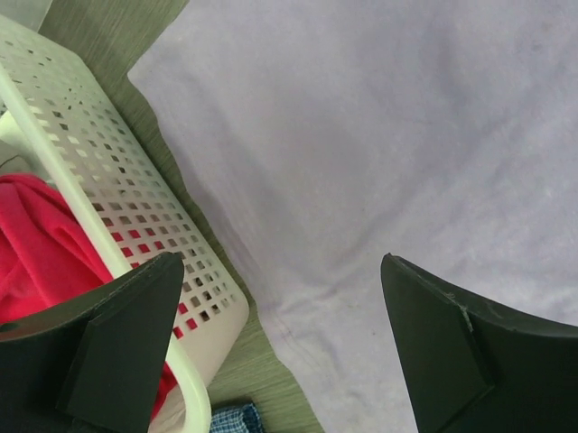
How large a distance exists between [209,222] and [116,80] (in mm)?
148

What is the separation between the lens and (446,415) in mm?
91

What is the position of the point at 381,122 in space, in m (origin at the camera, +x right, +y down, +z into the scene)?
(0.052, -0.055, 0.202)

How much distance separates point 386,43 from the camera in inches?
7.57

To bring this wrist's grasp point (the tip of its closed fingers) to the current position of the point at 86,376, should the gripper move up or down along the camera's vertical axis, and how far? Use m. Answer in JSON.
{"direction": "down", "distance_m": 0.017}

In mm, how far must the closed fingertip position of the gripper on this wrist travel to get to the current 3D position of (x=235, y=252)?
131

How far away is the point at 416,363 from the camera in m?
0.11

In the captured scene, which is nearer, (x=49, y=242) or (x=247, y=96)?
(x=49, y=242)

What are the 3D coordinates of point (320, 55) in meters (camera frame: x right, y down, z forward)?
(0.018, -0.098, 0.211)

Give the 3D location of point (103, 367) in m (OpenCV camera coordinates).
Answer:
(-0.045, 0.036, 0.084)

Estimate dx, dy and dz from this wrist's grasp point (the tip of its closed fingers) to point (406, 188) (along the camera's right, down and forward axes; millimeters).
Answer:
(70, -36, 54)

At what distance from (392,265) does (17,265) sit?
176 millimetres

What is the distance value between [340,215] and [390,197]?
0.03 meters

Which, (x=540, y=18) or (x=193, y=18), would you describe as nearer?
(x=540, y=18)

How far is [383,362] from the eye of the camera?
0.23 m

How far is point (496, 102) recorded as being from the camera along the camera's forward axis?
0.570 feet

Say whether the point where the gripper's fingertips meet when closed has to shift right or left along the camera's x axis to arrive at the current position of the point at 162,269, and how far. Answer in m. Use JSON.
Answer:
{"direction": "left", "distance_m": 0.041}

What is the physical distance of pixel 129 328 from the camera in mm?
98

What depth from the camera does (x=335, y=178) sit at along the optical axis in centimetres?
22.3

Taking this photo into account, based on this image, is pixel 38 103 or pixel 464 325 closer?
pixel 464 325

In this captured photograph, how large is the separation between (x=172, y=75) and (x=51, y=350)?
0.25m

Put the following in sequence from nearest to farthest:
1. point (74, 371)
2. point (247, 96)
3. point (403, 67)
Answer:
point (74, 371)
point (403, 67)
point (247, 96)

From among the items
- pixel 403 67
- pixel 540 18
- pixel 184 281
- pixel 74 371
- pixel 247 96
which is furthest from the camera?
pixel 247 96

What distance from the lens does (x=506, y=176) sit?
0.18m

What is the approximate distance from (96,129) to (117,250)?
11.7 cm

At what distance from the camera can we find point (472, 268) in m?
0.20

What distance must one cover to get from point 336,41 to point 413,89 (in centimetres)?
5.4
